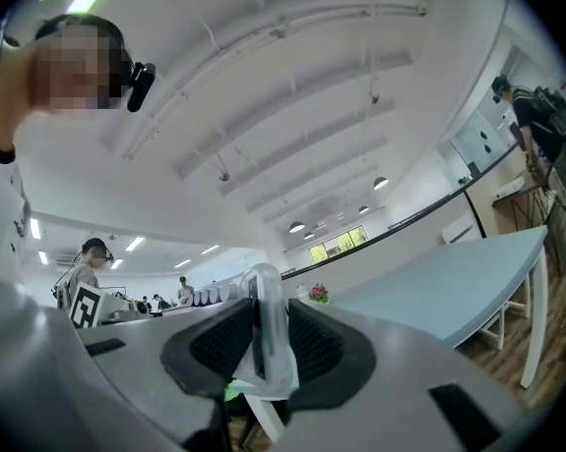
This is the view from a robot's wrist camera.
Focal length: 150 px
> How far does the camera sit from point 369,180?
5.93 meters
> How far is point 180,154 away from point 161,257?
4.95 meters
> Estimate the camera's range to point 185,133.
1.90 meters
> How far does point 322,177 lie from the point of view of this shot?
4.97 meters
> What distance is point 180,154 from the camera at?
2.22 meters
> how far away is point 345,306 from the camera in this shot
0.73 meters
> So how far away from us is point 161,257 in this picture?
4.98 meters
